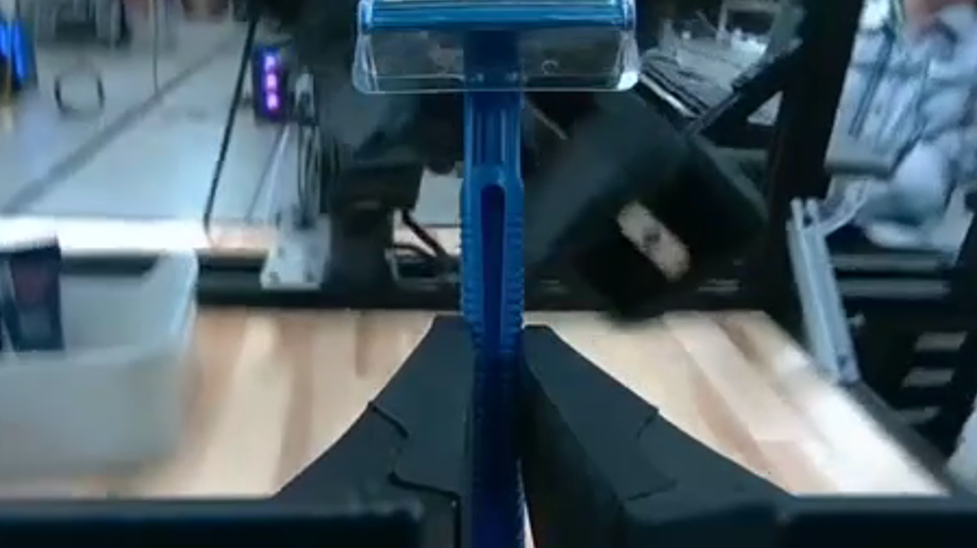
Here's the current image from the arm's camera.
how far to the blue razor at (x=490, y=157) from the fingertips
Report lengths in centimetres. around 3.1 cm
